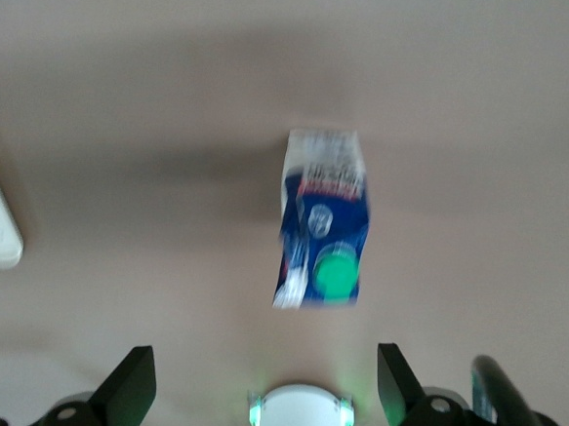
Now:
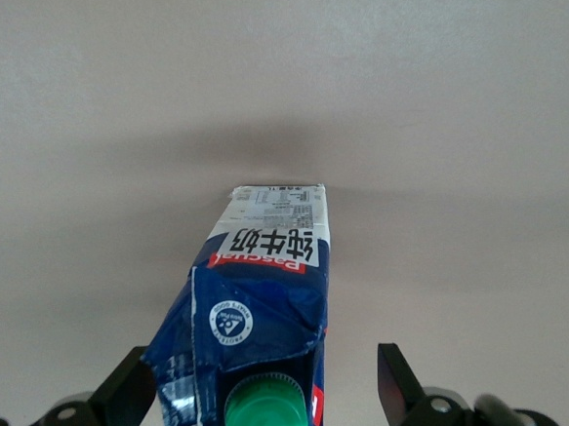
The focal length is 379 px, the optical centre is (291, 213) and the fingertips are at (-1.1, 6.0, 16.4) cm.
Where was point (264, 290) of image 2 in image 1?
[335, 205]
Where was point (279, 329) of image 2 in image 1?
[345, 227]
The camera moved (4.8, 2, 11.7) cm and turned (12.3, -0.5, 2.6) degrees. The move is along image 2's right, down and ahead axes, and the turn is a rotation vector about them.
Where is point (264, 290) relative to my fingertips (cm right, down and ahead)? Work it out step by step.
Match in image 1: (335, 205)
Lens distortion: small
Corrected for the turn = (335, 205) rotated by (-12.3, 0.5, -2.6) degrees = (341, 285)
Shift in x = 341 − 264 = 77 px
Pixels from centre = 341 − 291 = 50 px
Depth = (focal length × move right − pixels from centre × move ahead) ÷ shift = (379 × 4.8 − 50 × 11.7) ÷ 77 = (1819.2 − 585) ÷ 77 = 1234.2 ÷ 77 = 16.0 cm
Right of the camera = (x − centre x) × depth ÷ focal length = (264 − 291) × 16.0 ÷ 379 = -1.1 cm
Down from the camera = (y − centre y) × depth ÷ focal length = (290 − 213) × 16.0 ÷ 379 = 3.3 cm
From the fingertips = (right, down, depth) − fingertips = (-1.1, 3.3, 16.0) − (-1.1, 6.0, 16.4) = (0.0, -2.7, -0.4) cm
Between the fingers? no
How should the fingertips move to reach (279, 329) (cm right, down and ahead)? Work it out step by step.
Match in image 1: (345, 227)
Lens distortion: small
Corrected for the turn = (345, 227) rotated by (-12.3, 0.5, -2.6) degrees = (353, 308)
Shift in x = 353 − 279 = 74 px
Pixels from centre = 353 − 291 = 62 px
Depth = (focal length × move right − pixels from centre × move ahead) ÷ shift = (379 × 4.8 − 62 × 11.7) ÷ 74 = (1819.2 − 725.4) ÷ 74 = 1093.8 ÷ 74 = 14.8 cm
Right of the camera = (x − centre x) × depth ÷ focal length = (279 − 291) × 14.8 ÷ 379 = -0.5 cm
Down from the camera = (y − centre y) × depth ÷ focal length = (329 − 213) × 14.8 ÷ 379 = 4.5 cm
From the fingertips = (right, down, depth) − fingertips = (-0.5, 4.5, 14.8) − (-1.1, 6.0, 16.4) = (0.6, -1.5, -1.6) cm
Between the fingers? maybe
